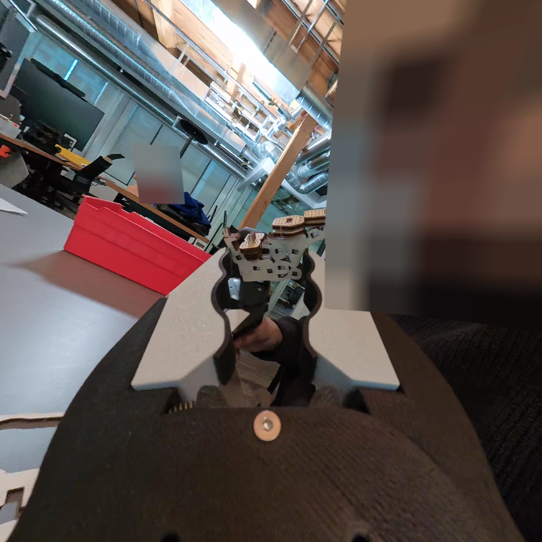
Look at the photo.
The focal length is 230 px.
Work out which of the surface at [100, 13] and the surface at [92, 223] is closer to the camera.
the surface at [92, 223]
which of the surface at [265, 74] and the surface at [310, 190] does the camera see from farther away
the surface at [310, 190]
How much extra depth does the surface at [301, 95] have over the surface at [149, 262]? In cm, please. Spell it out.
two hundred four centimetres
